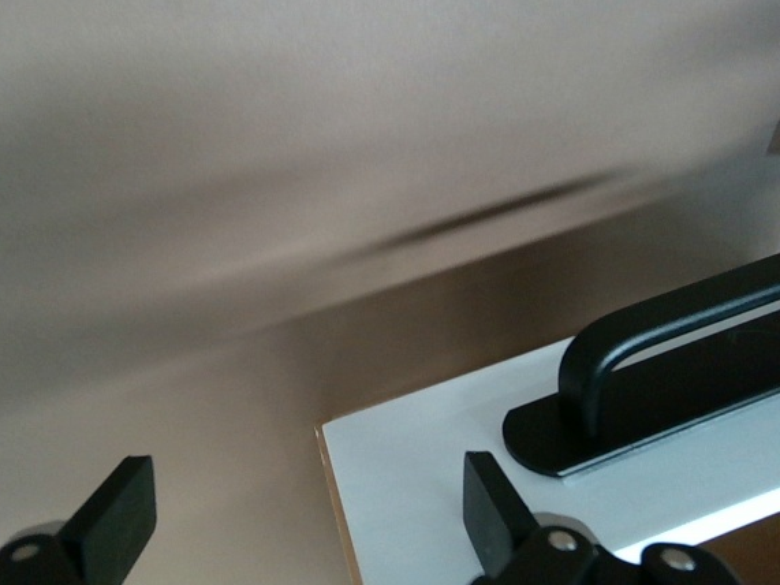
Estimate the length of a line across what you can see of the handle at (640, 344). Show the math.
True size ~ 9.5 cm
Endpoints: (559, 406), (748, 264)
Apparent size = sqrt((748 - 559)**2 + (406 - 264)**2) = 236 px
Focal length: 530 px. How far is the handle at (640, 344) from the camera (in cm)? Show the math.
Distance = focal length * true size / apparent size = 530 * 9.5 / 236 = 21.3 cm
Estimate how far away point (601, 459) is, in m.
0.202
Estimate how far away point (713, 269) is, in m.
0.370
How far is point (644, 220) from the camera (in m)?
0.336
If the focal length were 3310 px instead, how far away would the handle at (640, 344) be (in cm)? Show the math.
Distance = focal length * true size / apparent size = 3310 * 9.5 / 236 = 133.2 cm
